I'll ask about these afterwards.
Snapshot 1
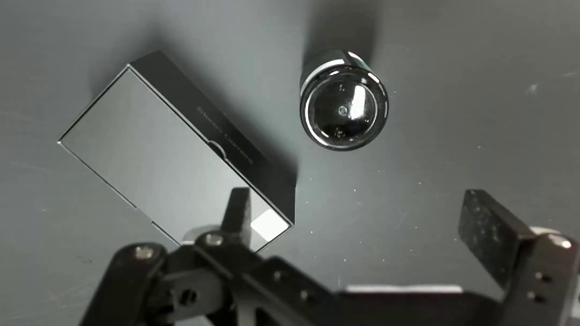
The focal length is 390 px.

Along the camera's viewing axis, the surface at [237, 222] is 127 mm out.
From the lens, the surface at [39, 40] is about 376 mm away.
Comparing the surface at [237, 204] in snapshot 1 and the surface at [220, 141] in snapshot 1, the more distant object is the surface at [220, 141] in snapshot 1.
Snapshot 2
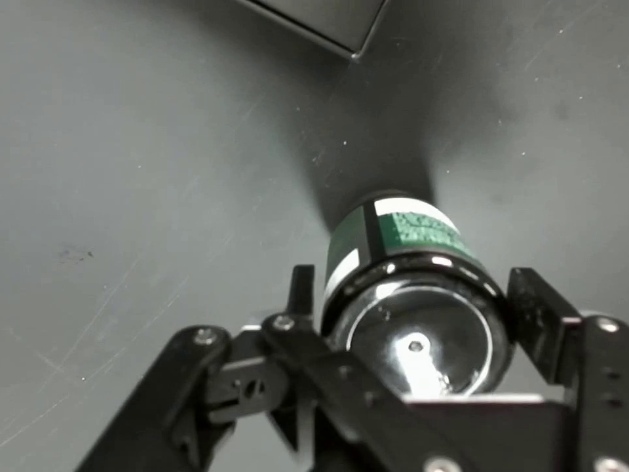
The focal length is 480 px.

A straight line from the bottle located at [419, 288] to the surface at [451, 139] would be 131 mm long.
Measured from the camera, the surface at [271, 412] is 120 mm away.
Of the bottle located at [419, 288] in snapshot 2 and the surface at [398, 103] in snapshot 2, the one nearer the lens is the bottle located at [419, 288] in snapshot 2.
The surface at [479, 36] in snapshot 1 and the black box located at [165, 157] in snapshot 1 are 306 mm apart.
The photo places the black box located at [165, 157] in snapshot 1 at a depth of 339 mm.
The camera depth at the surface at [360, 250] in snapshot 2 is 163 mm.
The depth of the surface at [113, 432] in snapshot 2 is 85 mm.
